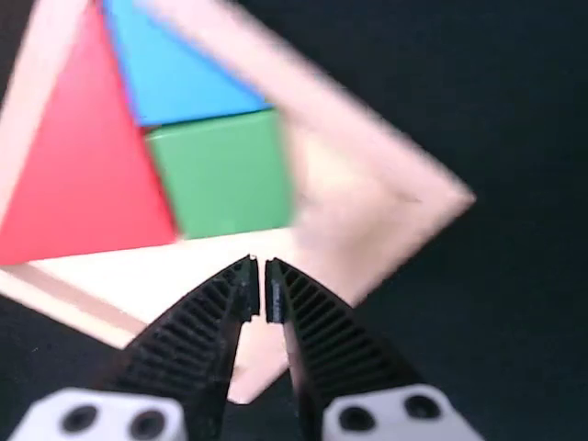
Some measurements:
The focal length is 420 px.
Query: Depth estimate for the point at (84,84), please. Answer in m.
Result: 0.114
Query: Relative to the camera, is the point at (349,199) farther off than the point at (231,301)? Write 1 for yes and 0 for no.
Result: 1
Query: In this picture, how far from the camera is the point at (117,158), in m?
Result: 0.125
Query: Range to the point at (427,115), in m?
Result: 0.117
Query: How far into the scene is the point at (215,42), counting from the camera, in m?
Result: 0.106
